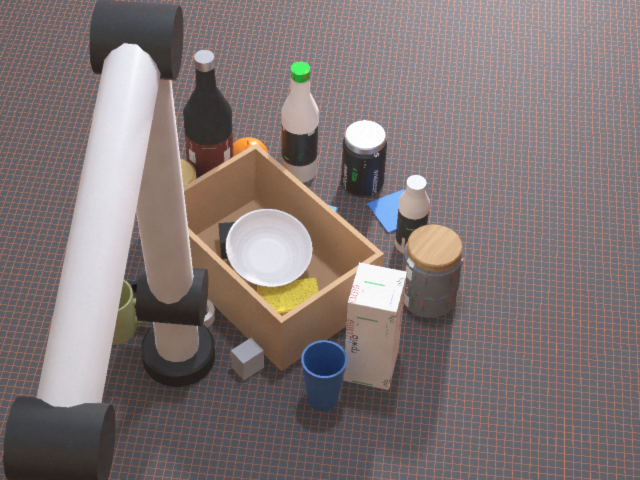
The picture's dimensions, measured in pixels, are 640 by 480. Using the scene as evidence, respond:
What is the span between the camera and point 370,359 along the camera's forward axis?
1997 mm

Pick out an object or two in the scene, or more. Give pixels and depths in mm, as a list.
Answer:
- jar [363, 158]: 2220 mm

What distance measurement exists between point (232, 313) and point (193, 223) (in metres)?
0.187

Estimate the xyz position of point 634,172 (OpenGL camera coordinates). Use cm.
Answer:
(53.4, 11.5, -234.3)

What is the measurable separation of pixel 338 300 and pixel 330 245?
13.9 centimetres

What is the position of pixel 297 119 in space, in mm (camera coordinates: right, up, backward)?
(-36, 192, -2203)

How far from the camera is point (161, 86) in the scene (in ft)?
5.135

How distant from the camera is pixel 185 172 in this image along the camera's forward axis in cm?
217.2

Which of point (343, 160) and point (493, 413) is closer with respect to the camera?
point (493, 413)

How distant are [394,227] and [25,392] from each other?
645 mm

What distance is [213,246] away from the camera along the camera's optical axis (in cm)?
221.4

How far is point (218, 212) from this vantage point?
2.233 meters

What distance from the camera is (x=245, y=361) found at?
2.020 meters

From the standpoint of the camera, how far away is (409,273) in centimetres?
207.4

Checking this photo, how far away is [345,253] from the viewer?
7.010ft

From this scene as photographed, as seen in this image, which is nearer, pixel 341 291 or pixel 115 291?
pixel 115 291

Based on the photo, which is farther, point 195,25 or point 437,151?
point 195,25

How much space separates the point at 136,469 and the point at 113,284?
0.628 meters
